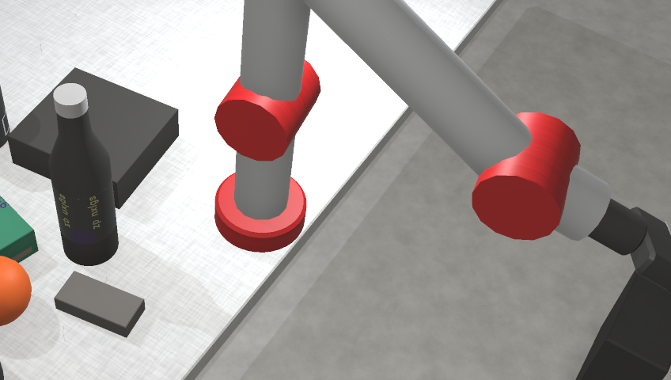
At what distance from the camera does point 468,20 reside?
4.549 ft

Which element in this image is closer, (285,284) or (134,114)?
(134,114)

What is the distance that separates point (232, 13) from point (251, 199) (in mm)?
405

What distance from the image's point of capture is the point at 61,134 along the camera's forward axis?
90.2cm

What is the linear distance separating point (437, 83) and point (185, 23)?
1.973 feet

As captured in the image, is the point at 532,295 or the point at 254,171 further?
the point at 532,295

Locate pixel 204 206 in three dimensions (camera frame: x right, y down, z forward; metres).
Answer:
(-0.153, 0.019, 1.105)

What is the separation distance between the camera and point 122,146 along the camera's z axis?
3.568 feet

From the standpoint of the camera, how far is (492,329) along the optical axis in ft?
7.06

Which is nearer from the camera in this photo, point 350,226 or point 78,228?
point 78,228

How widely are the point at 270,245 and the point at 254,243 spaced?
1.9 centimetres

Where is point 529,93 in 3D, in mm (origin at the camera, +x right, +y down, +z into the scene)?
(554, -276, 2691)

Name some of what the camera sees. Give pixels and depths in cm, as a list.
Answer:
- box (115, 123): 110.9 cm
- block (100, 304): 97.9 cm

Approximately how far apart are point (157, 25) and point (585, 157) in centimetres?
155.4

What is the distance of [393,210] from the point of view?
2.35m

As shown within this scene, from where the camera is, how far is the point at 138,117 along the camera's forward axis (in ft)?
3.68

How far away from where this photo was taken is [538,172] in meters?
0.81

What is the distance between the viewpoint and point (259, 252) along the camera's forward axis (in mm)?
1065
